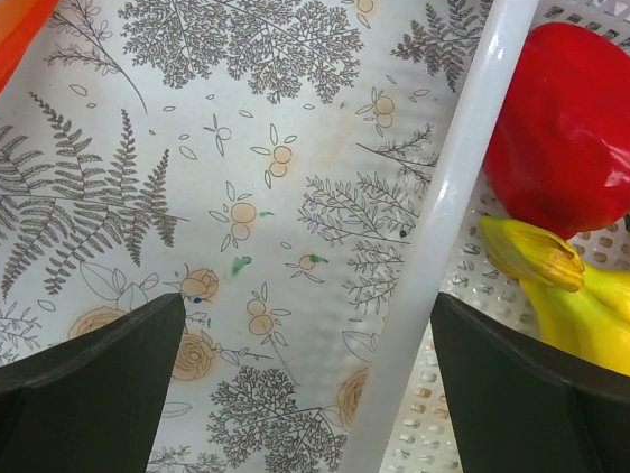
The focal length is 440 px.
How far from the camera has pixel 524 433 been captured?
0.084 metres

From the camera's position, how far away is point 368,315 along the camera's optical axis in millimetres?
244

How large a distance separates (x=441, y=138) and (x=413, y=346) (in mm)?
139

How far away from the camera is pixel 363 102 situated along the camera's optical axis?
0.235 m

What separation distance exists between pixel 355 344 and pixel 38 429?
18.9 cm

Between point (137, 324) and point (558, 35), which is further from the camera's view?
point (558, 35)

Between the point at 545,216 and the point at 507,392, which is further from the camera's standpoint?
the point at 545,216

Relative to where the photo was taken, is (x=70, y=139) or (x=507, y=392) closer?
(x=507, y=392)

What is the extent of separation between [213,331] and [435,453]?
5.79 inches

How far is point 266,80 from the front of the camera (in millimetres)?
227

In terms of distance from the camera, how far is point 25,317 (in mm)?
218

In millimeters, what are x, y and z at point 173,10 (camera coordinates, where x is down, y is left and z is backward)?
(-112, 70, -218)

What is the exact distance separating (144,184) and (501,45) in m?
0.170

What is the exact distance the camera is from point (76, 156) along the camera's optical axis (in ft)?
0.709

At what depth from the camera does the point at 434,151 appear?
9.56 inches

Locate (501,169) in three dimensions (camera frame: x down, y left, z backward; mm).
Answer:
(-32, -91, -216)

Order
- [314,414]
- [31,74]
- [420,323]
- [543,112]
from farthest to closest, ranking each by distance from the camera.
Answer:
[314,414] > [31,74] > [543,112] > [420,323]

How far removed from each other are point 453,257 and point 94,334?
193 mm

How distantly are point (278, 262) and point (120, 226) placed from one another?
0.271 ft

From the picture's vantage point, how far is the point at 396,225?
243mm

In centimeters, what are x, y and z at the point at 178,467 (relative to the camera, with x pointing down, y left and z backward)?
(12.7, 7.5, -23.5)

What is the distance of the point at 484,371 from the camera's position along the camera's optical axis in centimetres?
10.3

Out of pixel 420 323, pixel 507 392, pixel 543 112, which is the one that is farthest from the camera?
pixel 543 112
